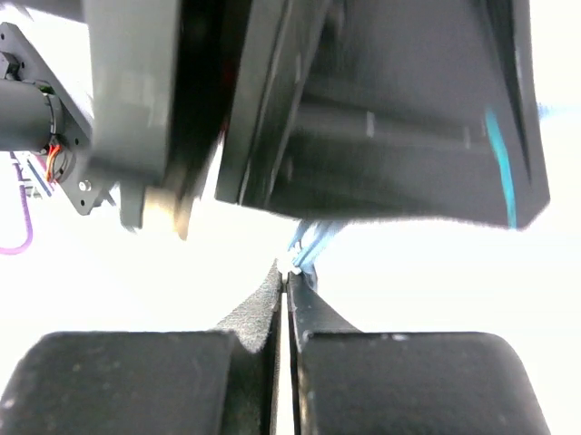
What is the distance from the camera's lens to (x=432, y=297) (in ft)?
0.685

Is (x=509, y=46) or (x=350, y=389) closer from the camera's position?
(x=350, y=389)

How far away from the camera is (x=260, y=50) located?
0.175ft

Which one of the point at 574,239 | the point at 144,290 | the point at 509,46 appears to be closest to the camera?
the point at 509,46

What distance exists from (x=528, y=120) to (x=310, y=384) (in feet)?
0.248

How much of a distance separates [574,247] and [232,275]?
0.213 metres

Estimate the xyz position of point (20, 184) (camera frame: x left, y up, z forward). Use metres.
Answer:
(0.302, 0.038, 0.394)

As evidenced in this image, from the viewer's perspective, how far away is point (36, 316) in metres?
0.430

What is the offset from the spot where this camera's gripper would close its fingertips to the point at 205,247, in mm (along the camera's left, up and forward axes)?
(65, -3, 135)

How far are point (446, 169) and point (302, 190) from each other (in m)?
0.034

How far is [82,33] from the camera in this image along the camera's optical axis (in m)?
0.309

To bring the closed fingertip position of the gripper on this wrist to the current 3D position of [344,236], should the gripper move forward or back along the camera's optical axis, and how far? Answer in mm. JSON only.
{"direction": "forward", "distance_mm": 80}

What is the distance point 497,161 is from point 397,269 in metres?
0.141

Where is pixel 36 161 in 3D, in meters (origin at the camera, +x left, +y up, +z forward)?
(0.267, 0.060, 0.371)

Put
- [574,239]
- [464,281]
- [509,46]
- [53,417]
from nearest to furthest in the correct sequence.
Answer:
[53,417] → [509,46] → [574,239] → [464,281]

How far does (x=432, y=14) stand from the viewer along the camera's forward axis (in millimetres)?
64

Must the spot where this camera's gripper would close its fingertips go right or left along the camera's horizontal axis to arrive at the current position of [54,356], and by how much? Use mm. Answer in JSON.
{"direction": "left", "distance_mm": 20}

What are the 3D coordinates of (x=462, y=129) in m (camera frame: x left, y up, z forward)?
(-0.038, 0.020, 0.077)

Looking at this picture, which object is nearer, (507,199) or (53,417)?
(53,417)

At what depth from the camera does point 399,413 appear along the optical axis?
3.0 centimetres

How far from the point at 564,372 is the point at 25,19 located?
0.512m

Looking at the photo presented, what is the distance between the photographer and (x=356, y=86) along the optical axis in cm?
7.0

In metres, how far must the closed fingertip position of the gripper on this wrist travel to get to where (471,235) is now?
0.112

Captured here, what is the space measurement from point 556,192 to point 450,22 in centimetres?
15.0

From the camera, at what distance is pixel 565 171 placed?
169 mm

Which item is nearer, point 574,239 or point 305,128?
point 305,128

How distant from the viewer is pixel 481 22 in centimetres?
6.6
